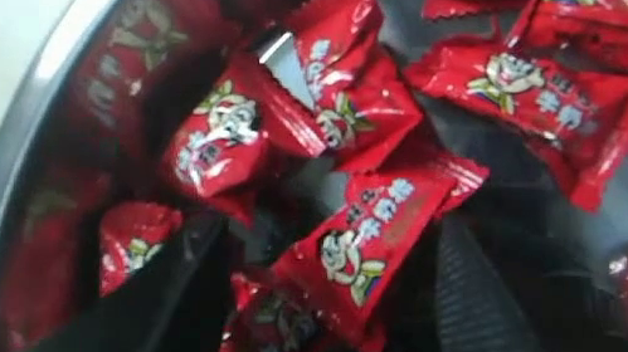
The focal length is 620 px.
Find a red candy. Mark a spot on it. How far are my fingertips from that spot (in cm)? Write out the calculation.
Where the fingertips would meet: at (336, 255), depth ≈ 12.0 cm
Red candy: at (580, 117), depth ≈ 11.5 cm
Forward = object depth − fingertip depth = 11.5 − 12.0 = -0.5 cm
Right of the fingertips ≈ 4.5 cm
Down from the fingertips ≈ -2.7 cm
Straight-line distance = √(forward² + right² + down²) = √((-0.5)² + 4.5² + (-2.7)²) = 5.3 cm
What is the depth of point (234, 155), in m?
0.127
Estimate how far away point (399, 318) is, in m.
0.136
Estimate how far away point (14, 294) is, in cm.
12.6
